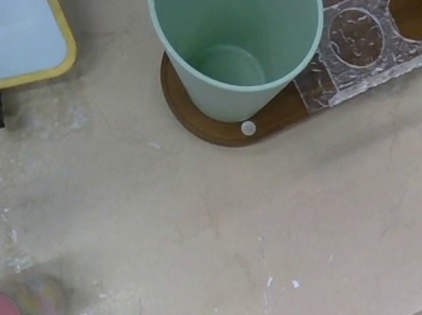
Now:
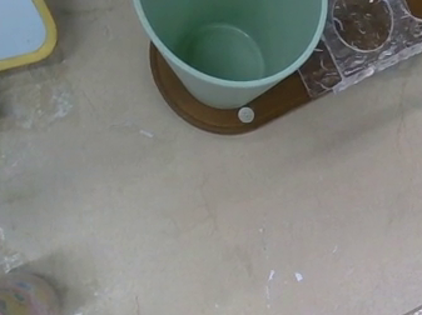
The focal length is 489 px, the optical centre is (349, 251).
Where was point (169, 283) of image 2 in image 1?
[171, 287]
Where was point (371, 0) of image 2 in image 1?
[365, 27]
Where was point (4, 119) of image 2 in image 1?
[23, 129]
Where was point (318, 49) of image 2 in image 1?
[317, 66]
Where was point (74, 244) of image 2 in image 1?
[82, 247]
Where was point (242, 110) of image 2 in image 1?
[244, 124]
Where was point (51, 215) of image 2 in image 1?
[62, 220]
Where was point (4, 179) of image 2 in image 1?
[19, 185]
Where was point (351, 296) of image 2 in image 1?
[346, 304]
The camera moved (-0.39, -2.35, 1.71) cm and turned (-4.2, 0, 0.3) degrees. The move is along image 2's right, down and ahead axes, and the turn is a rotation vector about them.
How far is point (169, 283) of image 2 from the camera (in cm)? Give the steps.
Match in image 1: (171, 287)
Lens distortion: small
Corrected for the turn = (171, 287) rotated by (4.2, 0, -0.3) degrees = (172, 252)
Disparity in y = 252 - 283 = -31 px
Pixels from centre = 252 - 251 = 1 px
Depth = (focal length · move down - pixels from centre · move ahead) / disparity = (489 · (-2.35) - 1 · 1.71) / (-31) = (-1149.15 - 1.71) / (-31) = -1150.86 / (-31) = 37.1 cm
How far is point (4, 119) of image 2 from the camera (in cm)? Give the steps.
Match in image 1: (23, 129)
Lens distortion: too large to triangulate
Depth ≈ 32.9 cm
